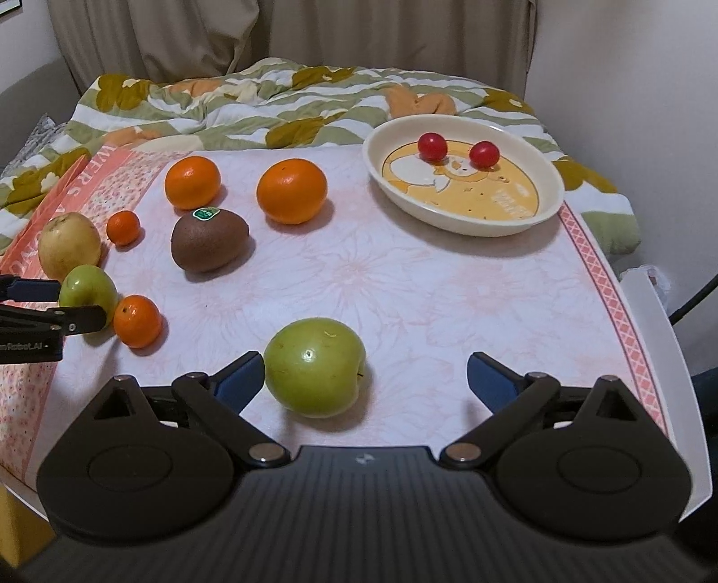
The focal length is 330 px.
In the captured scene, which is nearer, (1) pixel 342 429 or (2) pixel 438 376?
(1) pixel 342 429

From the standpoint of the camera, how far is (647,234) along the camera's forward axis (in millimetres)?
602

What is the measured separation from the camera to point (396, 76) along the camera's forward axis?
1.05m

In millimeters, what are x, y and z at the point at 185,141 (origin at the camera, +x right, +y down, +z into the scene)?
(-436, -329, 694)

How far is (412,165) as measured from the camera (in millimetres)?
333

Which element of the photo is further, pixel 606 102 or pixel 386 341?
pixel 606 102

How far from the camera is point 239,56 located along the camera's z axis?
1.09 meters

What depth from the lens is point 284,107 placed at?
2.853 ft

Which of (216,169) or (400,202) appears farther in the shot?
(216,169)

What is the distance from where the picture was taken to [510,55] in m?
1.09

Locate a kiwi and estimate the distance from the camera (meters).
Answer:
[208, 245], 0.226 meters

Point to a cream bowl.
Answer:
(462, 215)

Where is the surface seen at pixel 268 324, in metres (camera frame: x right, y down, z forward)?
(-0.064, 0.033, 0.218)

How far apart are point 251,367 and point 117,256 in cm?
24.4

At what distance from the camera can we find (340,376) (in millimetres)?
153

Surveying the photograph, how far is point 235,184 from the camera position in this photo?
12.63 inches

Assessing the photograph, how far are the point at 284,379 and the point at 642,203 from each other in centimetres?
89.9

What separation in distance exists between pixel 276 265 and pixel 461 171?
0.21 meters

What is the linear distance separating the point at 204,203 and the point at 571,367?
0.34m
